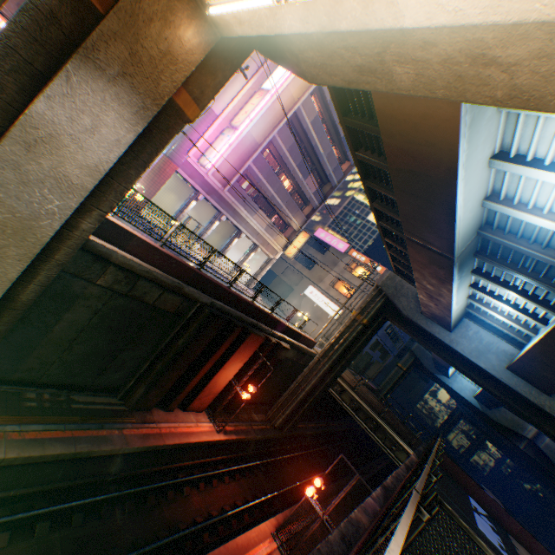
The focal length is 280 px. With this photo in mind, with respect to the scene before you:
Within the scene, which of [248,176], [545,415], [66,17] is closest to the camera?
[66,17]

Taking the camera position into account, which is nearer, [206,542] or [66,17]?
[66,17]

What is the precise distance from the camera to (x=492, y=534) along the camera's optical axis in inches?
583

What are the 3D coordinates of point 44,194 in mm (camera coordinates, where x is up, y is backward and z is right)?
(1688, -5656, -4746)

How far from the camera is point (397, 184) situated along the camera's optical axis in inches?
342

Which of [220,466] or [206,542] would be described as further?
[220,466]

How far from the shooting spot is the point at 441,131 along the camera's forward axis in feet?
19.4

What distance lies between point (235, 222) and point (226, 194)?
293 centimetres

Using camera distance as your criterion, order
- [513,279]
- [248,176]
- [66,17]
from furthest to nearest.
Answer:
[248,176], [513,279], [66,17]

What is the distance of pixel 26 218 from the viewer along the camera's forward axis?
5676mm

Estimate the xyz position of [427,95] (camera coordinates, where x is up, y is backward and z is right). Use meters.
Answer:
(2.93, -4.48, 2.41)

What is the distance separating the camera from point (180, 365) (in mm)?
13586

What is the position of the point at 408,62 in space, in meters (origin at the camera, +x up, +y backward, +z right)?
(3.29, -4.23, 1.99)

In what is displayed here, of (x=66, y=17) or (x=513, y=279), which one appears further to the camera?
(x=513, y=279)

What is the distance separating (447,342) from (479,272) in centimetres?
740

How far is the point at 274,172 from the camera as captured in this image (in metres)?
26.8

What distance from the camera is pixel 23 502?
28.4 feet

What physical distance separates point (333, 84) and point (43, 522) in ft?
47.3

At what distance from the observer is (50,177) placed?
5574 mm

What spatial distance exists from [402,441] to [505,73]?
22032mm

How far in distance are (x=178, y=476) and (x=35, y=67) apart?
51.9ft

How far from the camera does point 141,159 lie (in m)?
6.72

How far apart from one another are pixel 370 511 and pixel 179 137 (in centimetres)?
2199
